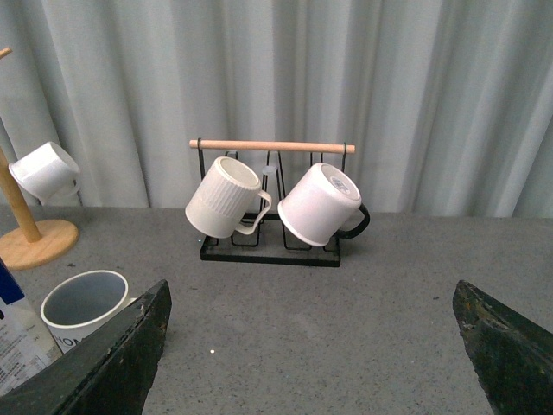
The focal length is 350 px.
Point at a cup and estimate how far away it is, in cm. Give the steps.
Position in the image: (229, 188)
Endpoints: (210, 235), (251, 169)
Apparent span = sqrt((251 - 210)^2 + (235 - 169)^2) = 78 px
Physical span: about 11.4 cm
Depth = focal length * physical span / apparent span = 350 * 11.4 / 78 = 51.2 cm
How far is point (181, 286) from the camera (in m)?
0.504
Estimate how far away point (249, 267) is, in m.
0.542
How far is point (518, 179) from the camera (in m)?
0.641
